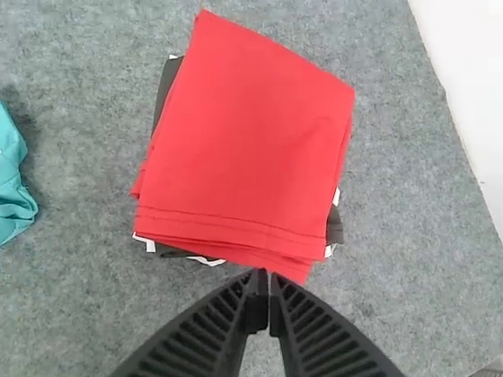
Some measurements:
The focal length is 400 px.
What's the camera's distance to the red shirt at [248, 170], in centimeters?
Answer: around 29.6 cm
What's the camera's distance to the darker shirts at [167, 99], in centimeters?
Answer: around 29.2 cm
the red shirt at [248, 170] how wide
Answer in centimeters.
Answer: around 14.8 cm
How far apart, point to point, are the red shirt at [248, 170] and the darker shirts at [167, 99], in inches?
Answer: around 3.0 in
